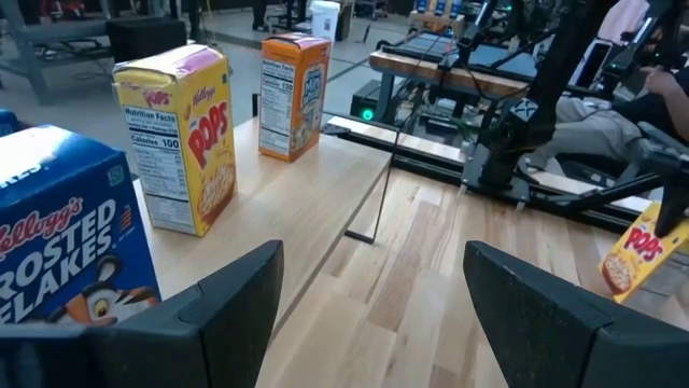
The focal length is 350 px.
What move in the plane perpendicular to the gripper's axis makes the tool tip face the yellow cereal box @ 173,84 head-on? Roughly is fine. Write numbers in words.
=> eleven centimetres left, five centimetres up
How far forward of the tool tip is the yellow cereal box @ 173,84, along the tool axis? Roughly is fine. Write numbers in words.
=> twelve centimetres
